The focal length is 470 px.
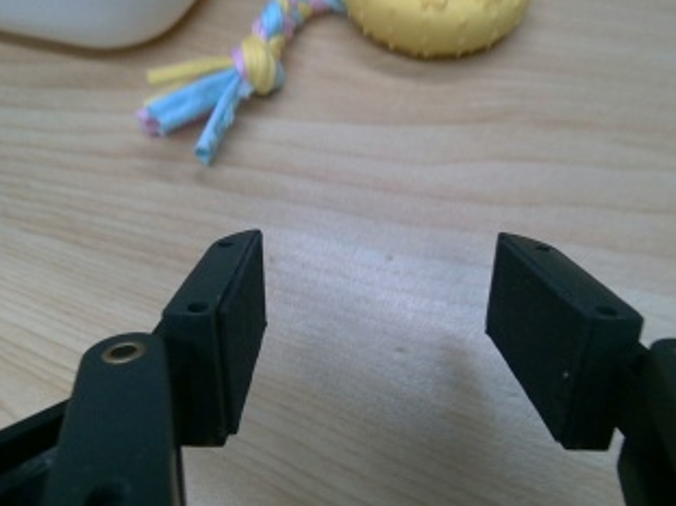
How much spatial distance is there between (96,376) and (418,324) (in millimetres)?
83

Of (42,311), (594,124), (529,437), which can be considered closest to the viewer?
(529,437)

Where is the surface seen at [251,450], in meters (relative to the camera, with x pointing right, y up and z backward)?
(-0.021, -0.047, -0.112)

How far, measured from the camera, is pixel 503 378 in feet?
0.384

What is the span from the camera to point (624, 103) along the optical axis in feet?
0.514

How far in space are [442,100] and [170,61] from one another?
0.332 ft

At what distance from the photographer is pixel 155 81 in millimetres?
141

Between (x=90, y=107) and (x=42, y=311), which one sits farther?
(x=90, y=107)

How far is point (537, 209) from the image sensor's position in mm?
139

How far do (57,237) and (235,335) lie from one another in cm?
9.6

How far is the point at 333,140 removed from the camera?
6.08 inches

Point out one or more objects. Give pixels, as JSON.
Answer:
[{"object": "ring", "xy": [437, 14]}]

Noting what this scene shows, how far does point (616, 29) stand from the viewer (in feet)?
0.569

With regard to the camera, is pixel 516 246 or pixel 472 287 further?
pixel 472 287

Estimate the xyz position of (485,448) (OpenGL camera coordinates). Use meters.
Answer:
(0.035, -0.046, -0.110)

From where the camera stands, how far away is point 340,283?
5.16 inches

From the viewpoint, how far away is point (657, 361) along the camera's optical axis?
0.064 m

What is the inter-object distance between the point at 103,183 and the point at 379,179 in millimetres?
88
